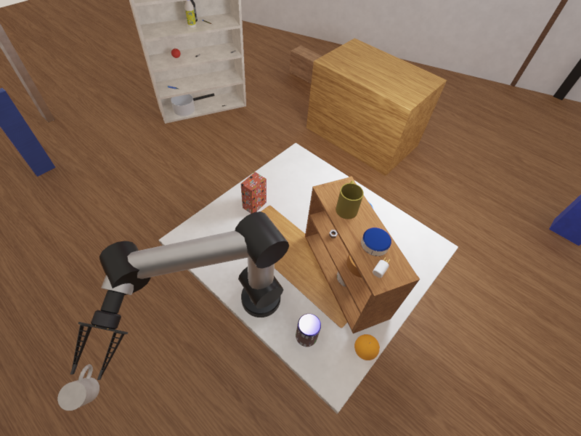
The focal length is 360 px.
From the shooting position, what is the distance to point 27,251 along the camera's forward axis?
79.05 inches

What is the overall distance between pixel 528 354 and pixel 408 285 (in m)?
1.285

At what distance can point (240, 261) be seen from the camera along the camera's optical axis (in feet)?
4.474

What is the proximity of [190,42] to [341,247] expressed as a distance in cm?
211.0

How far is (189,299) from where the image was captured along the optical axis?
1.891 m

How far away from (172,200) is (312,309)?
1399 mm

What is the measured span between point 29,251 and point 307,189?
1.639 metres

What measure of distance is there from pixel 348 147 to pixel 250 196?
4.607ft

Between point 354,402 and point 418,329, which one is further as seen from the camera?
point 418,329

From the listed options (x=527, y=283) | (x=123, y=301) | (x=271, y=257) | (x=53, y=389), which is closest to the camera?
(x=271, y=257)

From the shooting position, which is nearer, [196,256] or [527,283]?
[196,256]

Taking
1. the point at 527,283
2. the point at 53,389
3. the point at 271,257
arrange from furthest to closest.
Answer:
the point at 527,283 → the point at 53,389 → the point at 271,257

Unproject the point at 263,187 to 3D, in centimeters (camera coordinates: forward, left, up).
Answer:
(144.6, 10.8, 12.6)

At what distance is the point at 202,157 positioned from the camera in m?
2.543

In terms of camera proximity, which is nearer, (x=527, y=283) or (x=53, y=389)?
(x=53, y=389)

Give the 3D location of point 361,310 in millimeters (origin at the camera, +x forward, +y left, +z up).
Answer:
(1101, -219, -287)

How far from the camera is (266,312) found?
1.210 m

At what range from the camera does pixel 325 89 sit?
2.438 m

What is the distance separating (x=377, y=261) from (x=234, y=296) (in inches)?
21.07

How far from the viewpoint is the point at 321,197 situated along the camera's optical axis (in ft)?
3.874

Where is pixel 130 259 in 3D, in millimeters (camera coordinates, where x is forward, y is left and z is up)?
(993, 448, -117)

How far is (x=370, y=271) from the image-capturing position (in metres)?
1.020

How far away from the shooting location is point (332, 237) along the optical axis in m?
1.258
